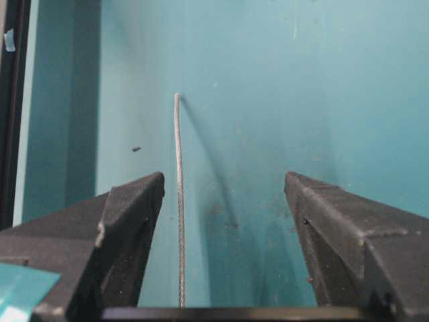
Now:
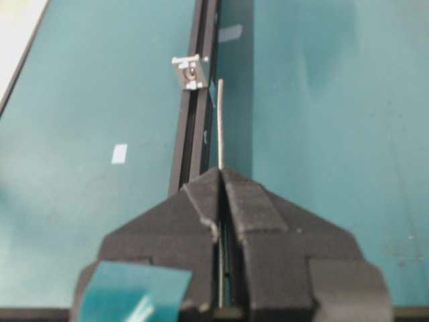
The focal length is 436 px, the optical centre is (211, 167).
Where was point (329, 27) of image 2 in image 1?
out of view
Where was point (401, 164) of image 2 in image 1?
[308, 81]
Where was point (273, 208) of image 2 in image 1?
on the gripper
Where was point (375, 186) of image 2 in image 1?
[272, 116]
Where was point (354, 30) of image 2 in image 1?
out of view
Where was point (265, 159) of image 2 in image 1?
[120, 73]
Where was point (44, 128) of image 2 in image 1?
out of view
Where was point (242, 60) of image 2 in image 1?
out of view
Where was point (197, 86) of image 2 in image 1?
out of view
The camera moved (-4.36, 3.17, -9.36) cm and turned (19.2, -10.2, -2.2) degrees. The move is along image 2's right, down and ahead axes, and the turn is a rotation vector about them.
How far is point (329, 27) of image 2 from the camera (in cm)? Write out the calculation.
Match in image 1: out of view, so can't triangulate
Depth ≈ 38.0 cm
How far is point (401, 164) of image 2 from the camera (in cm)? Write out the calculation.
Match in image 1: (308, 81)
Lens distortion: small
Corrected for the turn = (308, 81) rotated by (-19.2, 10.2, 2.2) degrees = (394, 234)
Disparity in y = 234 - 164 = 70 px
Pixels from centre = 234 - 167 = 67 px
Depth = (focal length * move down - pixels from centre * move ahead) / disparity = (436 * 3.17 - 67 * (-9.36)) / 70 = (1382.12 - (-627.12)) / 70 = 2009.24 / 70 = 28.7 cm
